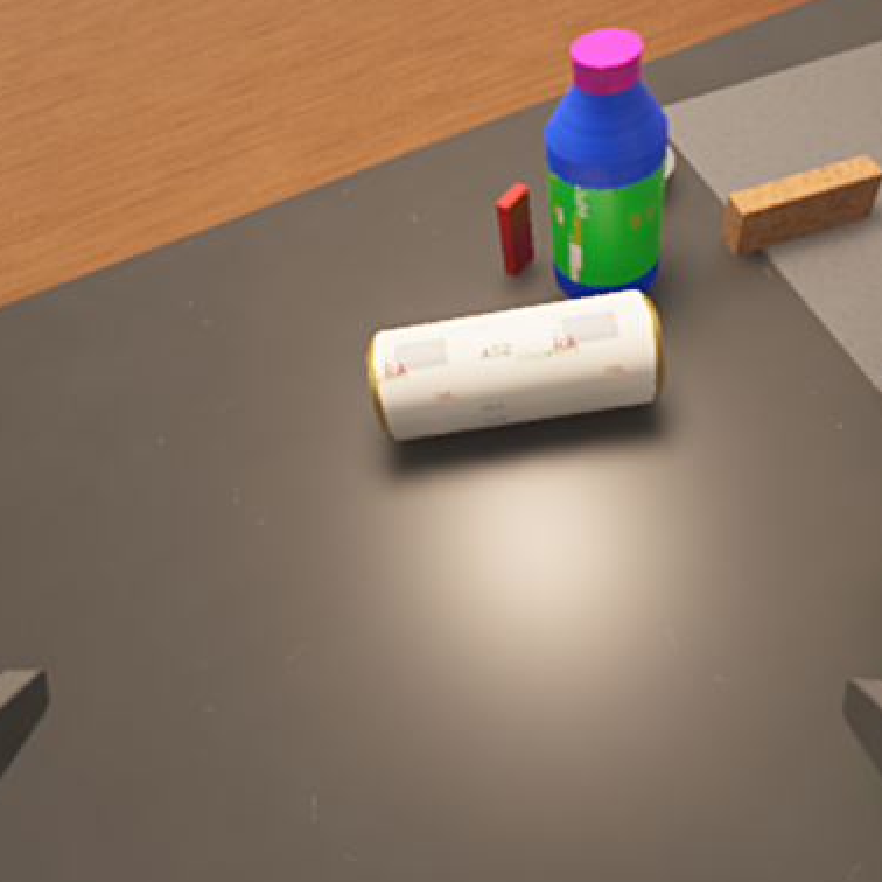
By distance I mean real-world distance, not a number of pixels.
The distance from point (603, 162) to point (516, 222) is 7.8 cm.
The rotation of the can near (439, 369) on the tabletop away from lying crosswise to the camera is 4 degrees.
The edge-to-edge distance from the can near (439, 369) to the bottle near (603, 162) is 2.9 cm.
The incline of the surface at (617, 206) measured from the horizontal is 90 degrees.
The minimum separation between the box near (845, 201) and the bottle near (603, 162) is 4.0 cm.
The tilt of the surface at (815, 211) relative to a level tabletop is 90 degrees.
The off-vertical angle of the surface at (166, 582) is 90 degrees.
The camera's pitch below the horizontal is 54 degrees.
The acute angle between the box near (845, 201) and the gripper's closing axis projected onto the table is 14 degrees.
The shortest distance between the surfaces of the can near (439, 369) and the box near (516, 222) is 6.2 cm.
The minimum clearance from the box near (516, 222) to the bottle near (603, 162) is 1.3 cm.
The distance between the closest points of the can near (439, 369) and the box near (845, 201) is 8.5 cm.
